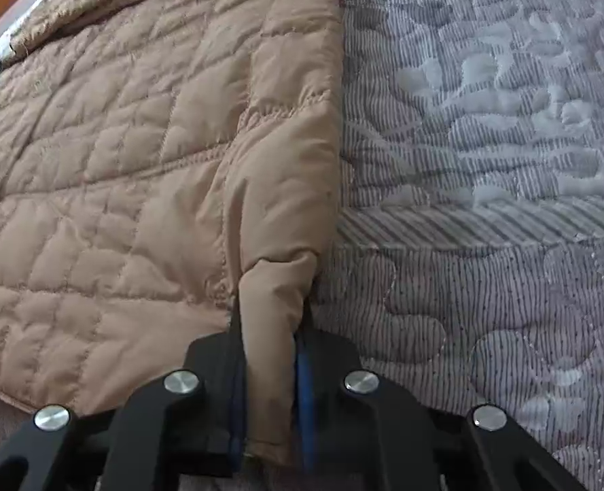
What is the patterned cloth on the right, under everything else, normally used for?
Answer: It looks like a quilted bedspread, which is normally used to cover a bed.
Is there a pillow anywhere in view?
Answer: No, none is visible.
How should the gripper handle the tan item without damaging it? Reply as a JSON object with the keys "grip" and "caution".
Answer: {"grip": "Pinch a thick fold of the fabric gently between the fingers", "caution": "Lift slowly and avoid pulling hard on the stitching"}
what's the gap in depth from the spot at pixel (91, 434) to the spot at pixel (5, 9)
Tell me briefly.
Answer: Estimated 122.3 centimetres.
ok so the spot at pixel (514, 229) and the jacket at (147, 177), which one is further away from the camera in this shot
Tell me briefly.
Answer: the jacket at (147, 177)
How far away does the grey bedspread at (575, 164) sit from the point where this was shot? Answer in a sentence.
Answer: I'd say 12.4 centimetres.
